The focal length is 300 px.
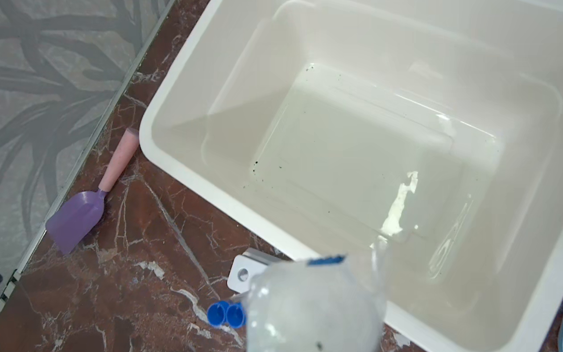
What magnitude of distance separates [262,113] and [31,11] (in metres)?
0.380

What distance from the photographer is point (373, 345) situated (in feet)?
0.220

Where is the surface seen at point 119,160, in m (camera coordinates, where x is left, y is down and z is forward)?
(0.247, -0.023, 0.485)

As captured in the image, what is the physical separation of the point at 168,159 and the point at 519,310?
0.875 feet

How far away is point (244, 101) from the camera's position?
362 millimetres

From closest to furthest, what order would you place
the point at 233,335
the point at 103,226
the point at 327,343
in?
1. the point at 327,343
2. the point at 233,335
3. the point at 103,226

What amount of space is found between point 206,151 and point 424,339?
0.863ft

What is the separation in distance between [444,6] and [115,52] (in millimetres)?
576

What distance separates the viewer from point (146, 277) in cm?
45.1

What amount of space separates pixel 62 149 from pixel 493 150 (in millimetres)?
695

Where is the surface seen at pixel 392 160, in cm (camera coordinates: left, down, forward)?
(-14.0, -1.8, 36.7)

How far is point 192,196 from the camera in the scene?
45.4 cm

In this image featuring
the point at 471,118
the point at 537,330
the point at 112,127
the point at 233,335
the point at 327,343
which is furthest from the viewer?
the point at 112,127

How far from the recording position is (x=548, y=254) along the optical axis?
0.164m

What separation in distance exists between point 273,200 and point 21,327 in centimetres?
44.7

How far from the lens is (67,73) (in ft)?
1.777

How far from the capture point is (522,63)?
0.234 m

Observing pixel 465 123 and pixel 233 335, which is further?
pixel 233 335

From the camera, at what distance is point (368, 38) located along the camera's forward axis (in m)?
0.324

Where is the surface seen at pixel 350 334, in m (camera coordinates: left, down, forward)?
(-0.015, 0.032, 0.064)

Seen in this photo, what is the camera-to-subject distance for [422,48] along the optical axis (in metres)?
0.287

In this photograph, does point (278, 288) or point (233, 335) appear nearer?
point (278, 288)

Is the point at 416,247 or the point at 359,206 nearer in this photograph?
the point at 416,247
